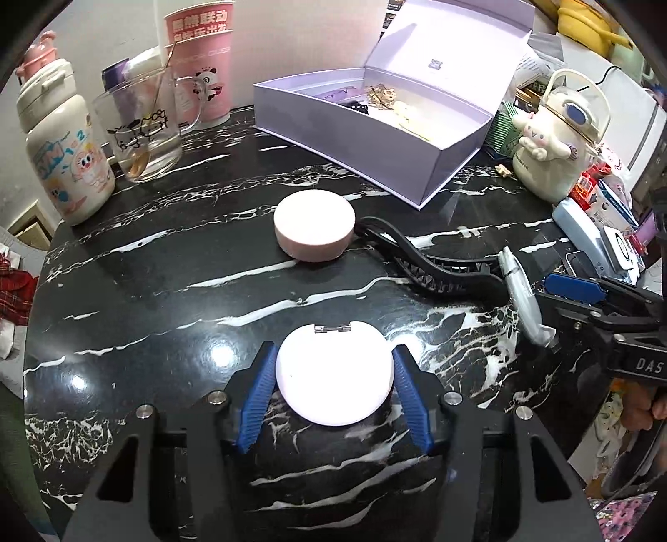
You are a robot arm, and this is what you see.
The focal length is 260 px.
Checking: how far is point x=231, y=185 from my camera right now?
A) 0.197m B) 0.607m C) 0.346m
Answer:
A
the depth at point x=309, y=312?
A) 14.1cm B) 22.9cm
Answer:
A
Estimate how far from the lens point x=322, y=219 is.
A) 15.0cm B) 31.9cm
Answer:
A
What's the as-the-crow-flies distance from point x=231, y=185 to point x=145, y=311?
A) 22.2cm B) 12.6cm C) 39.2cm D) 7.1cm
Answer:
B
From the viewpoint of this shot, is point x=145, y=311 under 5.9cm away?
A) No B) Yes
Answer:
A
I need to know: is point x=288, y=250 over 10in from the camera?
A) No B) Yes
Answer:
A
